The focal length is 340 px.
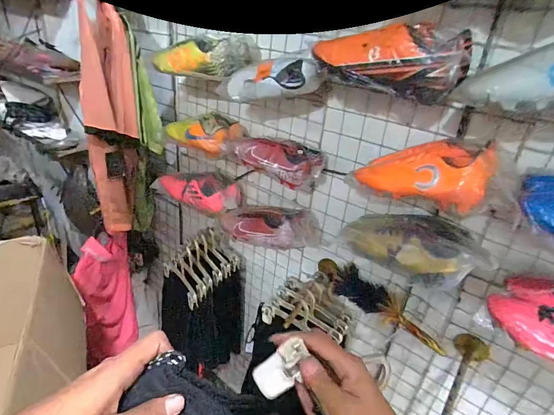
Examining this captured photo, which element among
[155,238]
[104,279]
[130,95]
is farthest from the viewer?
[155,238]

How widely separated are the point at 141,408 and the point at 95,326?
1293mm

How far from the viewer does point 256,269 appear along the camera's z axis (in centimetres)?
126.8

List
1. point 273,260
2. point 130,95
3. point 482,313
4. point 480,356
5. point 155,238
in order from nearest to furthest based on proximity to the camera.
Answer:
point 482,313
point 480,356
point 130,95
point 273,260
point 155,238

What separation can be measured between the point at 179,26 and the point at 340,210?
786 millimetres

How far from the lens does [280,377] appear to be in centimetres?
33.5

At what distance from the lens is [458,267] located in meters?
0.634

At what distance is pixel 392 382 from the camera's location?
40.42 inches

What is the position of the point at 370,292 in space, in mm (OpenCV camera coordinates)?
(243, 220, 878)

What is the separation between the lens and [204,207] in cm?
106.5

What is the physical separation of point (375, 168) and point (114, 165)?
0.848 m

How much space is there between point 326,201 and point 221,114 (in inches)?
17.45

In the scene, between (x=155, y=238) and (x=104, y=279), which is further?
(x=155, y=238)

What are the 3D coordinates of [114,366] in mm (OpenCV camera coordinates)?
(-127, 124, 264)

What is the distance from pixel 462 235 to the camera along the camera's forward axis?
2.269 ft

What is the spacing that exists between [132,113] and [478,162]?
3.089 feet

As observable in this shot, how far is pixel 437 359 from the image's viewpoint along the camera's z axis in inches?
35.83

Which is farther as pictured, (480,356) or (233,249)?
(233,249)

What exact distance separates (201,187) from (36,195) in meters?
1.700

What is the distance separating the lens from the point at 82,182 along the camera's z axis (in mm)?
1635

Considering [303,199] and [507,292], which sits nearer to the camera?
[507,292]

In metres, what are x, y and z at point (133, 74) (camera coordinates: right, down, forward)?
(-0.427, -0.395, 1.004)

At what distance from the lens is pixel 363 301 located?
0.890m
